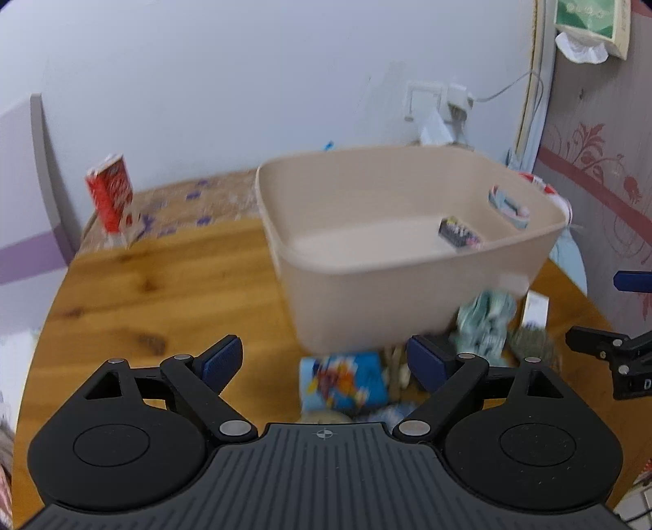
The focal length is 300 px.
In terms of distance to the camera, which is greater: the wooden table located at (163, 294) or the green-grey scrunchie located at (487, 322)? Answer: The wooden table.
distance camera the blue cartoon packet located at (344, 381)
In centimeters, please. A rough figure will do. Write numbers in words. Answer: Twenty-two centimetres.
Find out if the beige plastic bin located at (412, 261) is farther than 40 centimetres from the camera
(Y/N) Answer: N.
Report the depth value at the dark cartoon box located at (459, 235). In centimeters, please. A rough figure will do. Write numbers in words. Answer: Thirty-six centimetres.
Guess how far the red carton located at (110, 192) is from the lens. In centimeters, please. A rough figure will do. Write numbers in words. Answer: Thirty-three centimetres.
